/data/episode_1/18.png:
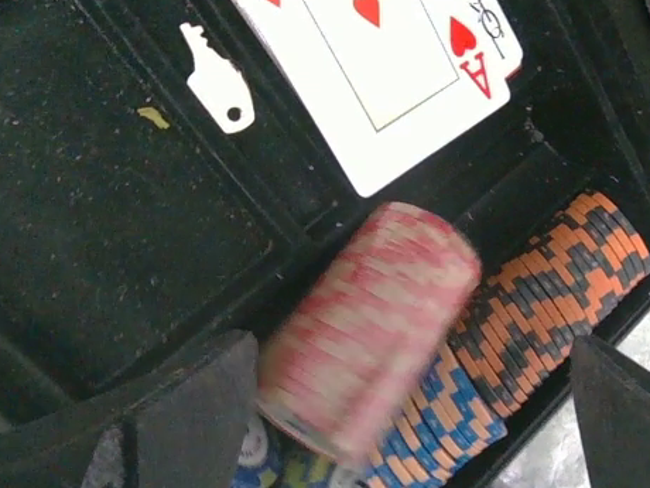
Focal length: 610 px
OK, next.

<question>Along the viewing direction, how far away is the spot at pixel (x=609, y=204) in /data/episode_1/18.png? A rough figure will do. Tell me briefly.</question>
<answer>Maybe 20 centimetres.</answer>
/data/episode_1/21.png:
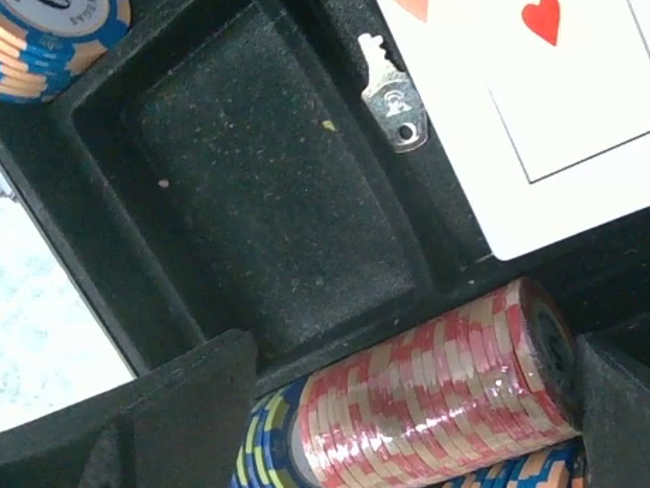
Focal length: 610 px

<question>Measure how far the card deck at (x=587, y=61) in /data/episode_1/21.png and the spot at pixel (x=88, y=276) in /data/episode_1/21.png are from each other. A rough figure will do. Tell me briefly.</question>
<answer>Estimated: 14 centimetres.</answer>
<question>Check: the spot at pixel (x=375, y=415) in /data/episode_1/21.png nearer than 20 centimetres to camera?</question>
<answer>yes</answer>
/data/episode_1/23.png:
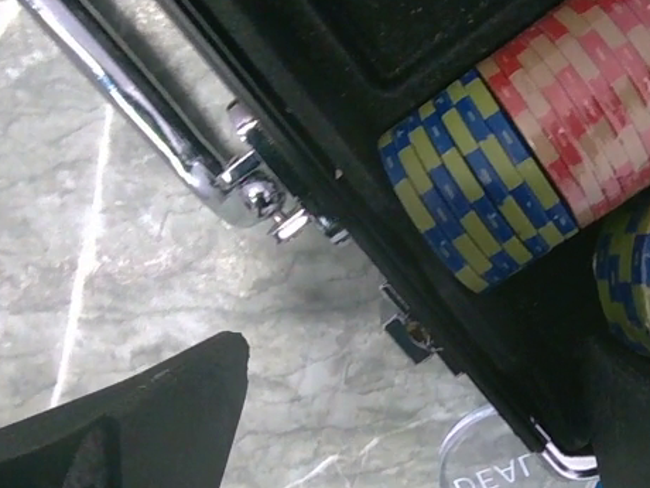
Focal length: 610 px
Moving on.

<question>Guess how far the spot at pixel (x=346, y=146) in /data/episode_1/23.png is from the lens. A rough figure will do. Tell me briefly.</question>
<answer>Close to 11 centimetres.</answer>
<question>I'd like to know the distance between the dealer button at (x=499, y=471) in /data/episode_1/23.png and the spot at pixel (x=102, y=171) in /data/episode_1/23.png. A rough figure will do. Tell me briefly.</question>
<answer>Around 14 centimetres, point to point.</answer>
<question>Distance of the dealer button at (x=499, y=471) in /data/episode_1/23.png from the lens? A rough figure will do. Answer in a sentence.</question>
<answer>The camera is 18 centimetres from the dealer button at (x=499, y=471) in /data/episode_1/23.png.</answer>
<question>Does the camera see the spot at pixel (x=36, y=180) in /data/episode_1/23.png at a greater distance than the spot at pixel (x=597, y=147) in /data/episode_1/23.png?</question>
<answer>yes</answer>
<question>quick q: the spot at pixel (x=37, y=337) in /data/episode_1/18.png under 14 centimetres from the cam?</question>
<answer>no</answer>
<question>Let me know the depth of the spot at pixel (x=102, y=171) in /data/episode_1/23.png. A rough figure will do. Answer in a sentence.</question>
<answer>I'd say 17 centimetres.</answer>
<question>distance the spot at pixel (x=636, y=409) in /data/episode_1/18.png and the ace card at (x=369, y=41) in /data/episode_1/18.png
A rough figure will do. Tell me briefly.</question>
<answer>Looks like 13 centimetres.</answer>
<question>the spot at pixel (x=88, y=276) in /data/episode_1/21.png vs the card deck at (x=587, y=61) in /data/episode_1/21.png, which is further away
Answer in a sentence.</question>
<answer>The spot at pixel (x=88, y=276) in /data/episode_1/21.png is farther.</answer>
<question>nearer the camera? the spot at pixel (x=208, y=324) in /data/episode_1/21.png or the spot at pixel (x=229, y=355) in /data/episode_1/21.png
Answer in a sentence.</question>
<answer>I'd say the spot at pixel (x=229, y=355) in /data/episode_1/21.png.</answer>
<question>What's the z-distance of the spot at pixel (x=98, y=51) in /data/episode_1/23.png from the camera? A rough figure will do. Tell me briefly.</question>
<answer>Somewhere near 15 centimetres.</answer>
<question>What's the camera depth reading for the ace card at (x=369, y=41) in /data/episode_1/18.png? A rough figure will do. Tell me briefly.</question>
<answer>18 centimetres from the camera.</answer>
